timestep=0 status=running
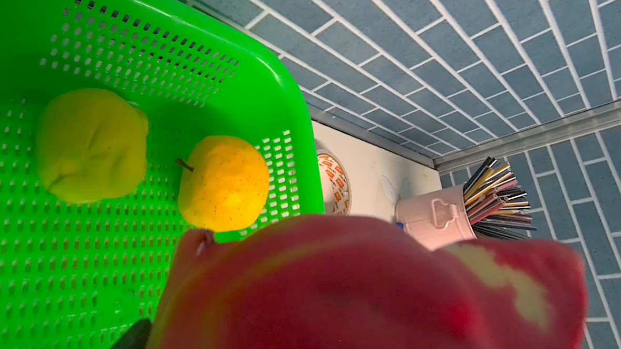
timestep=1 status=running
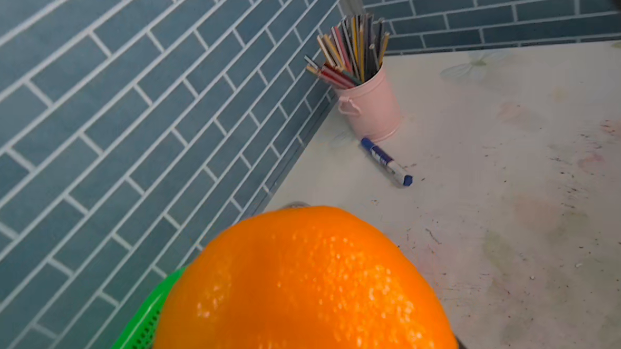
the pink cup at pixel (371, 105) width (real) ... 8.9 cm
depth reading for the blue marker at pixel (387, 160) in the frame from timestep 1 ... 56.1 cm
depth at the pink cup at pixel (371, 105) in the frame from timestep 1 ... 58.3 cm
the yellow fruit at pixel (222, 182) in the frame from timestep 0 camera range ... 27.5 cm
